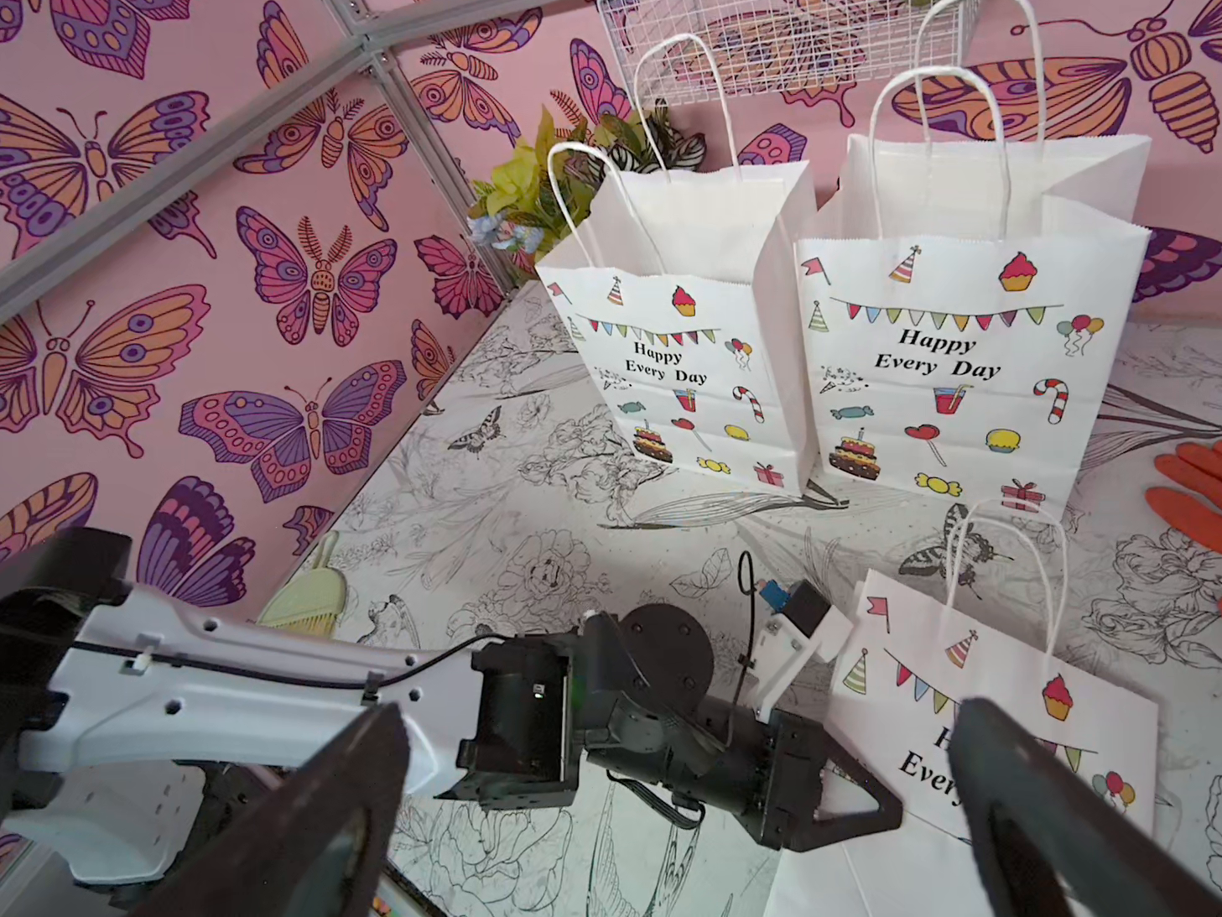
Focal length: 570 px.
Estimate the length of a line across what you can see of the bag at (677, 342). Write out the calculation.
Actual size ≈ 29.0 cm
Endpoints: (668, 464), (692, 173)
Size in the image = √((692 − 668)² + (464 − 173)²) = 292 px
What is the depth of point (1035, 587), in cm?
46.8
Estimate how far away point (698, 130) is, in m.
0.689
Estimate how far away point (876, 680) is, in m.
0.455
